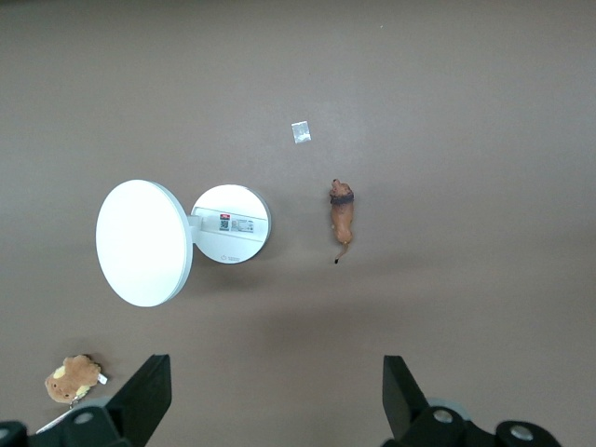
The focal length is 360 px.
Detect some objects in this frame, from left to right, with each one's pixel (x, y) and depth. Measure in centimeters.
brown plush keychain: [73, 380]; 58.6 cm
white round lamp: [145, 238]; 33.4 cm
brown animal figurine: [342, 197]; 49.8 cm

